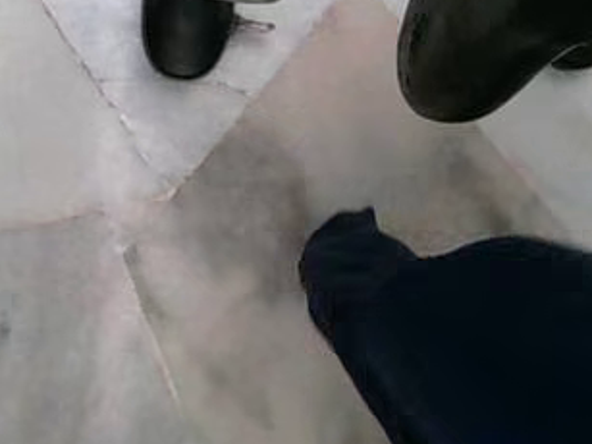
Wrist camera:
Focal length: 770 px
- how far between the marble floor at (10, 348) and point (324, 203)
In mm, please. Answer in JSON.
- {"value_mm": 276}
- Point (513, 2) — depth, in mm? Answer in JSON.
- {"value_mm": 77}
- Quick one: depth of the marble floor at (10, 348), in mm? Answer in JSON.
- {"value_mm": 597}
- Along the viewing direction, how far away is point (299, 236), in mm? Answer in JSON.
- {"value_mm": 629}
- Point (324, 203) is how far from the camera, in mm? Answer in JSON.
- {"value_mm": 631}
- What's the depth of point (62, 209) in this frame, in mm? Answer in JSON.
- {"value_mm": 594}
